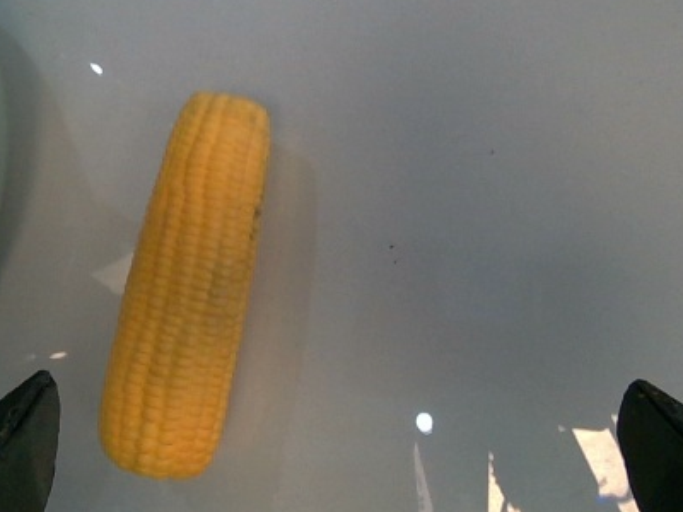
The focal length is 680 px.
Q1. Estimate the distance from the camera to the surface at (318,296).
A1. Approx. 11.5 in.

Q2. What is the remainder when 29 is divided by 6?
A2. The remainder is five.

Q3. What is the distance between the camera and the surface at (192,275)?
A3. Approx. 9.9 in.

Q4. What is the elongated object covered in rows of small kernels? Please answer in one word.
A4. Corn

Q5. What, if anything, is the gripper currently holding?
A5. The gripper is not holding anything.

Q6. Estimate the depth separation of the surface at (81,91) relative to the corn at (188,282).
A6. Approx. 2.9 in.

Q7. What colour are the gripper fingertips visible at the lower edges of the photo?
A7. The gripper fingertips are black.

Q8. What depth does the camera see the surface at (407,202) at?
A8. Approx. 11.3 in.

